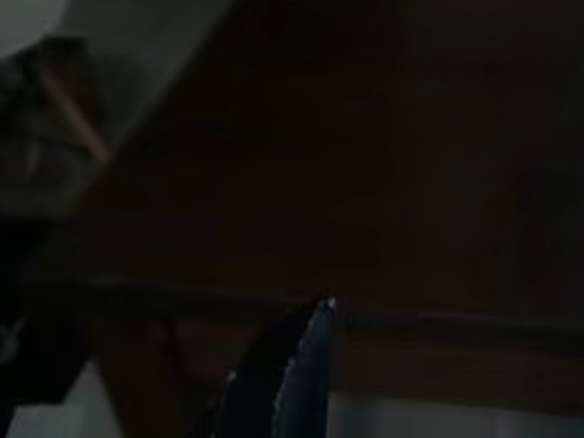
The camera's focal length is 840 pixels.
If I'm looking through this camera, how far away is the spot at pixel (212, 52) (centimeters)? About 51.6 cm.
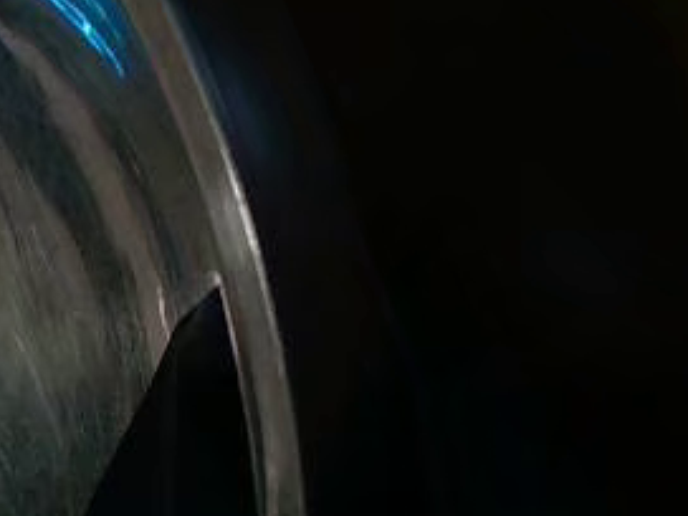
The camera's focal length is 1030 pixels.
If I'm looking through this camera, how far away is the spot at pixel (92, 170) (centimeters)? About 10.8 cm.
